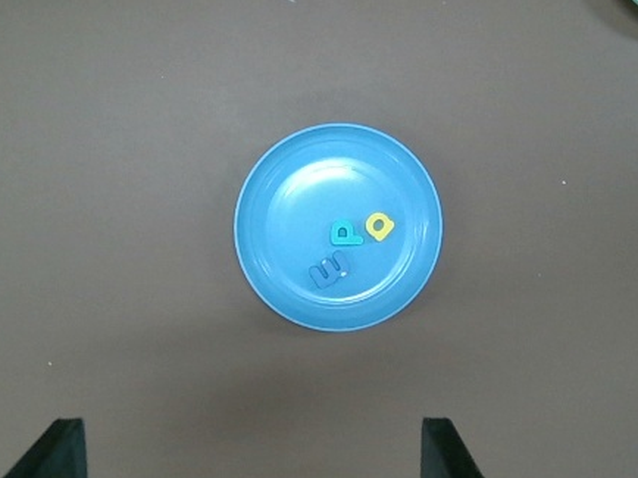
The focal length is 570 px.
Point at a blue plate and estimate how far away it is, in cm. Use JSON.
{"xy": [337, 215], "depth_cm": 55.5}
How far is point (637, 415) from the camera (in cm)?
57.9
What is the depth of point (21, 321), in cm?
55.7
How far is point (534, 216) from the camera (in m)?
0.57
